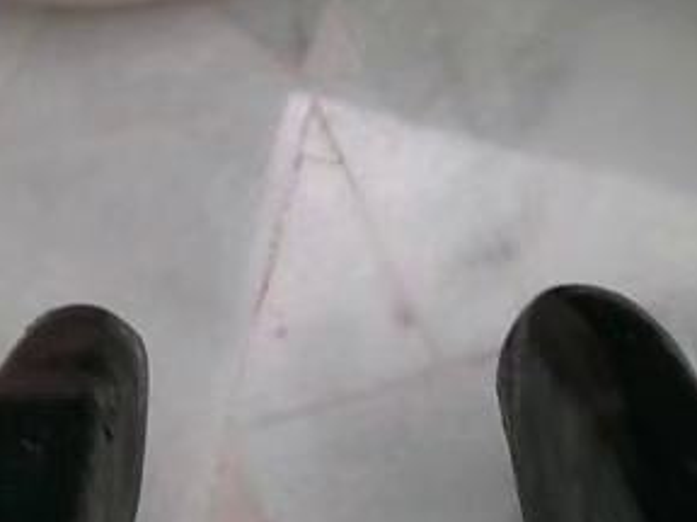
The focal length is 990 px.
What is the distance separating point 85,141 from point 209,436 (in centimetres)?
21.3

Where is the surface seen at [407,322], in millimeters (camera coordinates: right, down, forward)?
(38, 40, 643)

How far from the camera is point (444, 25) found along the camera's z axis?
656 millimetres

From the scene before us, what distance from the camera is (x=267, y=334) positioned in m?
0.642

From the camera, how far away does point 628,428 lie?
7.6 centimetres

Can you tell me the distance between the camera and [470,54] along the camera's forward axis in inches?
25.77

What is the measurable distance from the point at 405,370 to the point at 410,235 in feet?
0.288

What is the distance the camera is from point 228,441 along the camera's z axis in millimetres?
638

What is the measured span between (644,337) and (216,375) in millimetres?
565

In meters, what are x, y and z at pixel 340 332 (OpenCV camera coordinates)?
(-0.006, 0.046, 0.642)

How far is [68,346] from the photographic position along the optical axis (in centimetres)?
8.5

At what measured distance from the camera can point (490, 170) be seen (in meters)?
0.650

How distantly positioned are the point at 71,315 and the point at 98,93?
0.586 metres

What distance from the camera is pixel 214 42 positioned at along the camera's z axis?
652 millimetres

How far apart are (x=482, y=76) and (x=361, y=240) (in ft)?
0.435

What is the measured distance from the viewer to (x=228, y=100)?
0.650m

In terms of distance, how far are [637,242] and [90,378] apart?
0.605 metres

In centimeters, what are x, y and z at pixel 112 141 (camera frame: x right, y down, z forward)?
(-15.7, -8.0, 64.8)
